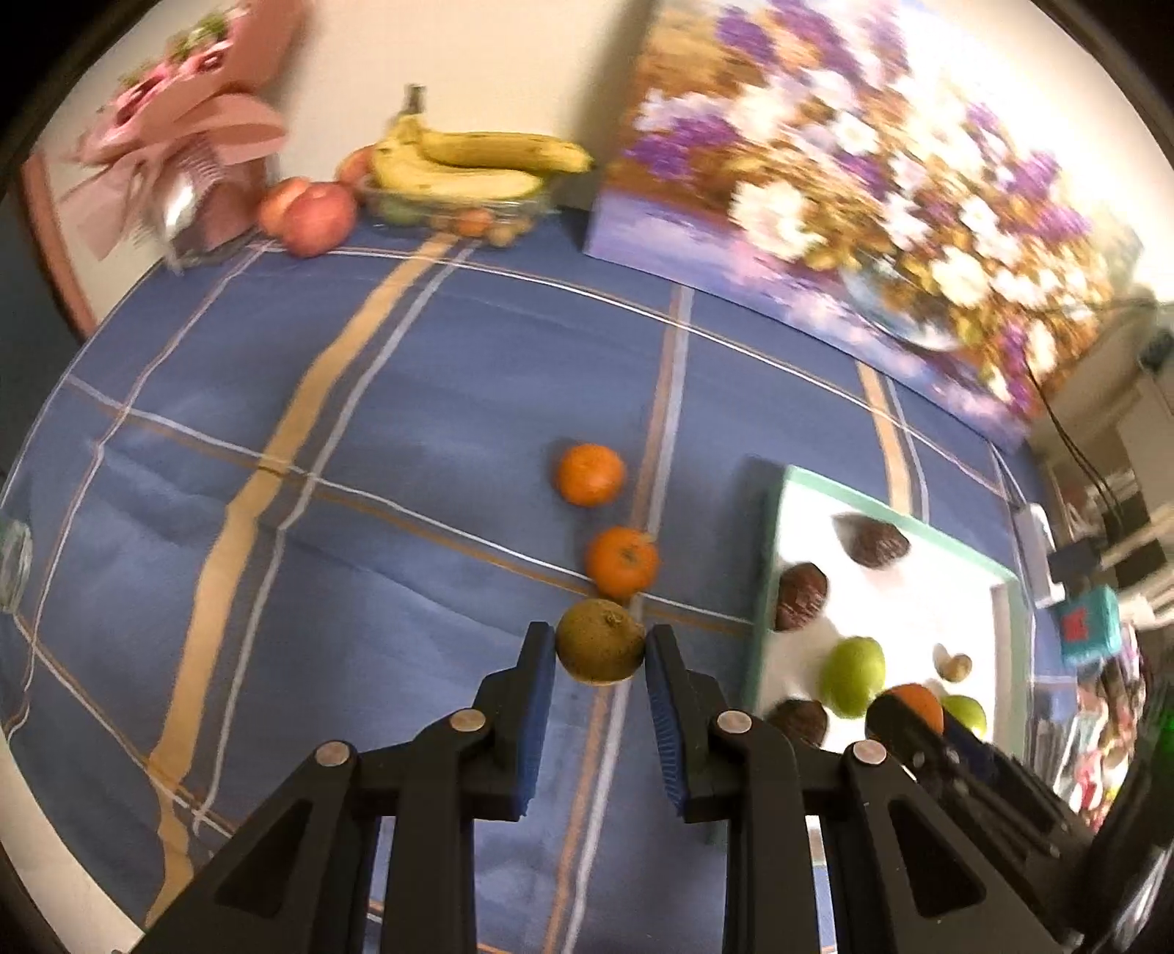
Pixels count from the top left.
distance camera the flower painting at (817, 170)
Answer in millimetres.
262 millimetres
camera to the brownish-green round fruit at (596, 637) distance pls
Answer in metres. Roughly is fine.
0.12 metres
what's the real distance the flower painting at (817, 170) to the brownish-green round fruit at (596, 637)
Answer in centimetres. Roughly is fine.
40 centimetres
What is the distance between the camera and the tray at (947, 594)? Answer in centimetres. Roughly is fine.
29 centimetres
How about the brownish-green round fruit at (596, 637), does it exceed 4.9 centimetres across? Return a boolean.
False
